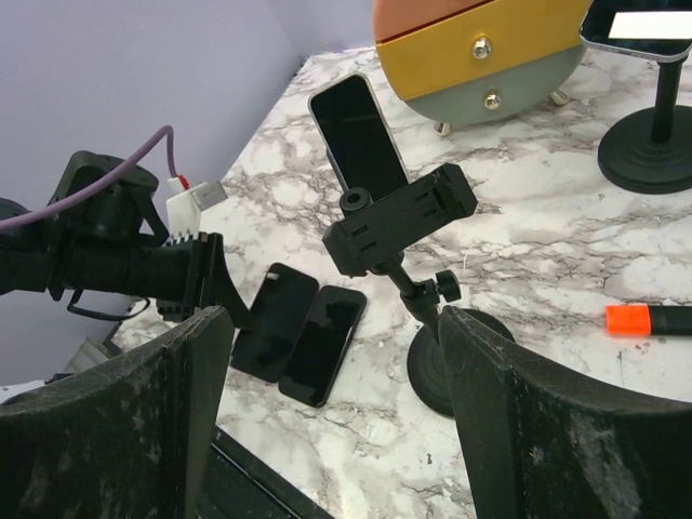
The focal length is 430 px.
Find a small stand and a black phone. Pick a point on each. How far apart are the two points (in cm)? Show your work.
Small stand: at (644, 151), depth ~ 43.7 cm
Black phone: at (363, 156), depth ~ 49.2 cm
Offset in the image plane ~ 29.2 cm
Depth offset = 49.2 - 43.7 = 5.5 cm
Distance = sqrt(offset in the image plane**2 + depth offset**2) = sqrt(29.2**2 + 5.5**2) = 29.7 cm
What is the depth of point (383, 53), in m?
0.486
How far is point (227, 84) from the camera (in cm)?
85.6
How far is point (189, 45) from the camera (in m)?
0.779
